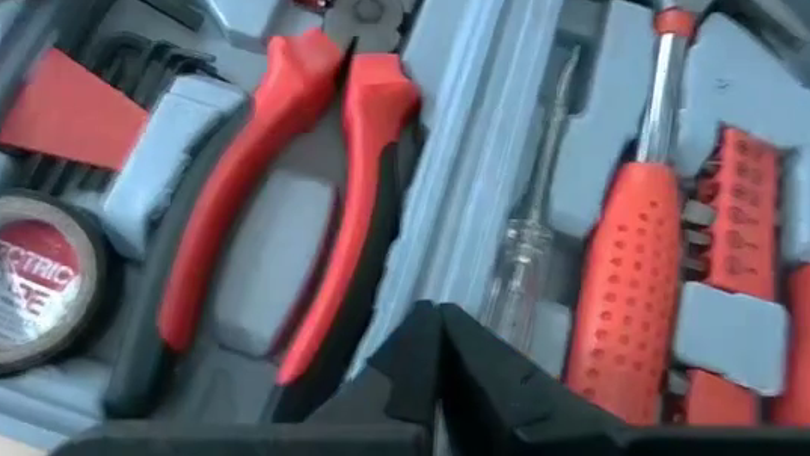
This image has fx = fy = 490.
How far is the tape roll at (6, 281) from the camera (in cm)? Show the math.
True span ≈ 4.3 cm
Edges: (7, 192), (7, 373)
Span in the image = 373 - 192 = 181 px
Depth = focal length * true span / span in the image = 490 * 4.3 / 181 = 11.6 cm
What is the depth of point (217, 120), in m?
0.127
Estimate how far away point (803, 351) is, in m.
0.125
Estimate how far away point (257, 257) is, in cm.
12.3
